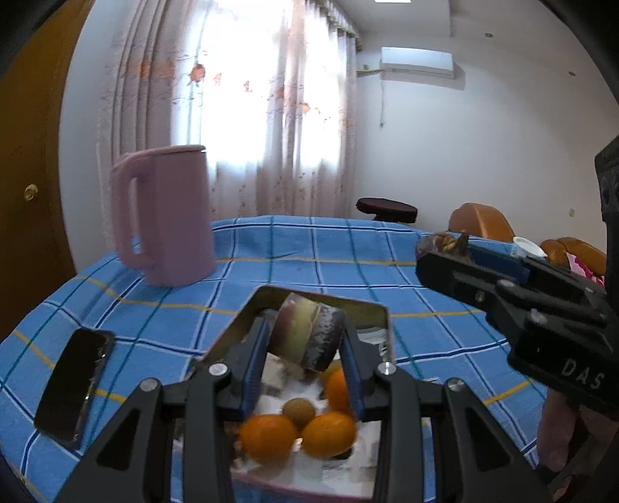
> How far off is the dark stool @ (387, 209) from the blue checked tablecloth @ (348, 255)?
Roughly 69.8in in a straight line.
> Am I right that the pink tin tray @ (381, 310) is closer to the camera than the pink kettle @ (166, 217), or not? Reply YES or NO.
YES.
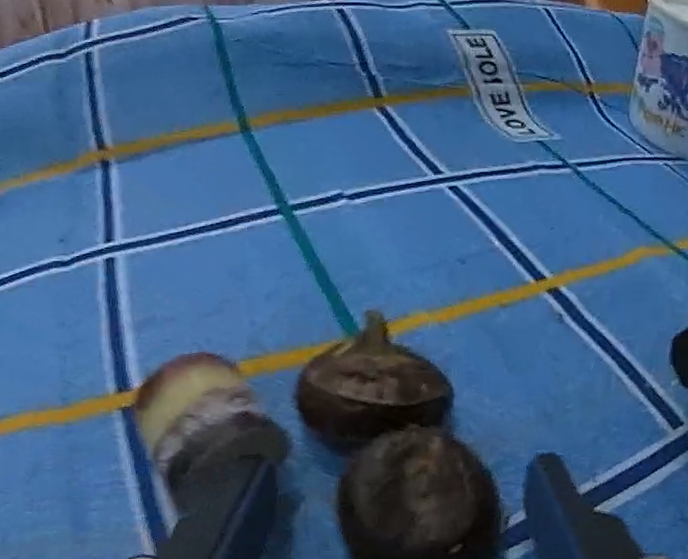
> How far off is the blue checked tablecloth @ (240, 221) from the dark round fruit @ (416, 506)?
Roughly 5.9in in a straight line.
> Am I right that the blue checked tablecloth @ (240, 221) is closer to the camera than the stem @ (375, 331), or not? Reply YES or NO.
NO.
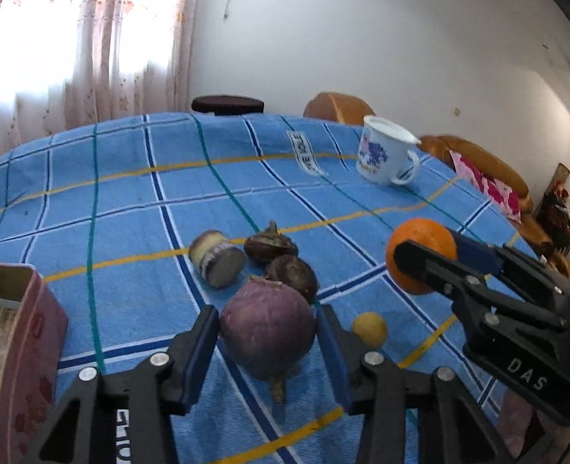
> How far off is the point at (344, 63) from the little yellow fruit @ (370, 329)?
Roughly 99.6in in a straight line.
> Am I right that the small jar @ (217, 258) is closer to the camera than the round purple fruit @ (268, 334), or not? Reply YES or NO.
NO.
